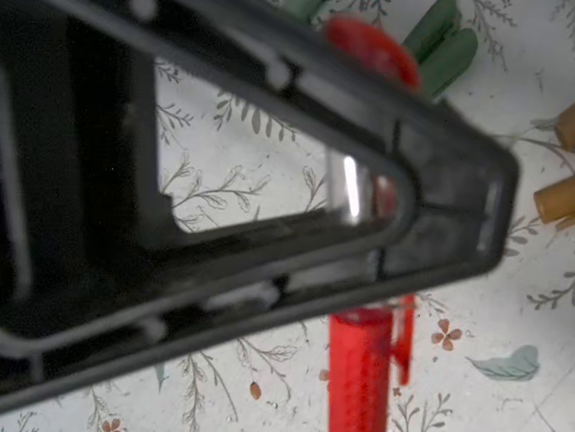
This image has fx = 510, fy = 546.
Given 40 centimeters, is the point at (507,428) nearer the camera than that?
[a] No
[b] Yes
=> b
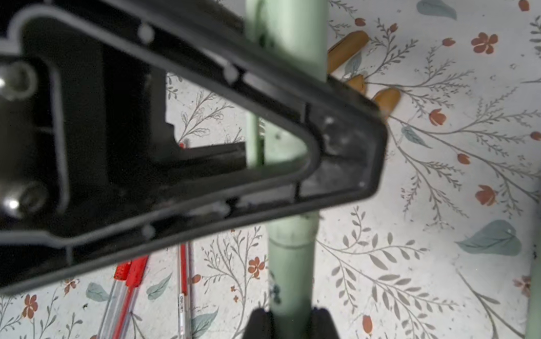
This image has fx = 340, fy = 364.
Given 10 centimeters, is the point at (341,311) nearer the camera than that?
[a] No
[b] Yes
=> a
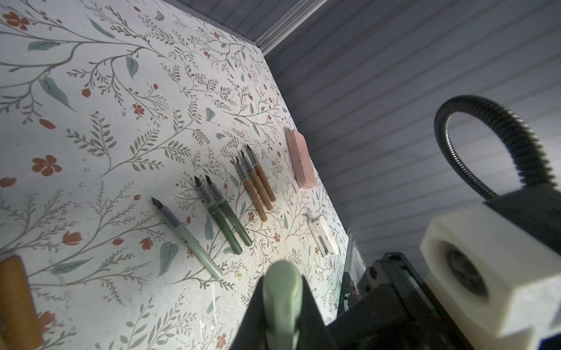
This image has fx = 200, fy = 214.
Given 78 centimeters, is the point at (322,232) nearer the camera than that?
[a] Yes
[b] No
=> a
